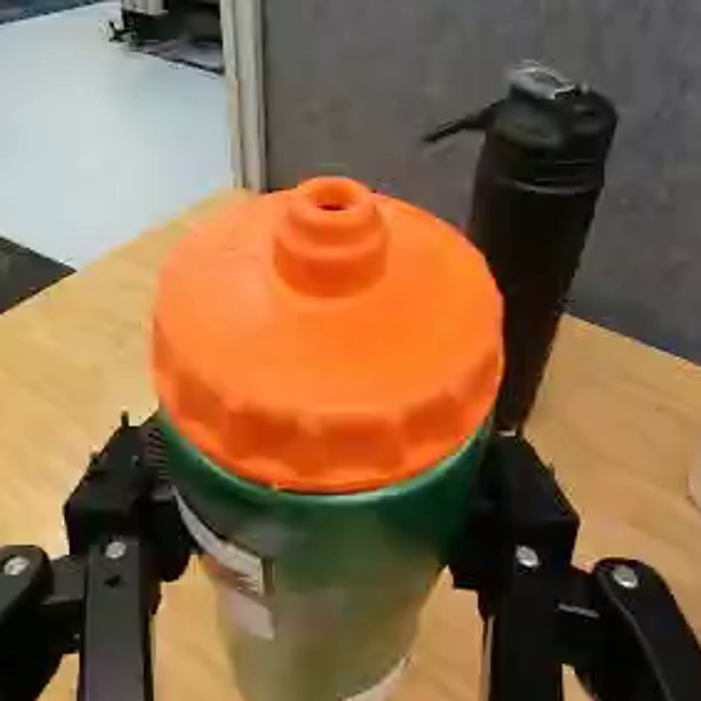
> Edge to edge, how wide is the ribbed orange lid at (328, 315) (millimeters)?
59mm
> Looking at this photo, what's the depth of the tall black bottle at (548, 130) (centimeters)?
31.3cm
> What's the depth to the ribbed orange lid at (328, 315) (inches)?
3.8in
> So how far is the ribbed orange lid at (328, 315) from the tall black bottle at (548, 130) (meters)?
0.265m
